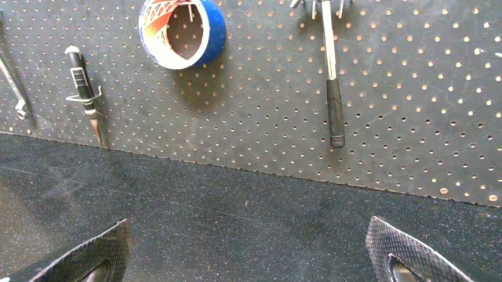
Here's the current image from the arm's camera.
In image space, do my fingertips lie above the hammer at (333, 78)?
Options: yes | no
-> no
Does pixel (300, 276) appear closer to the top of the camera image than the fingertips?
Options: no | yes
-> no
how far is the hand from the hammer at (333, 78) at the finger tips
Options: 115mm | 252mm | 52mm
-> 252mm
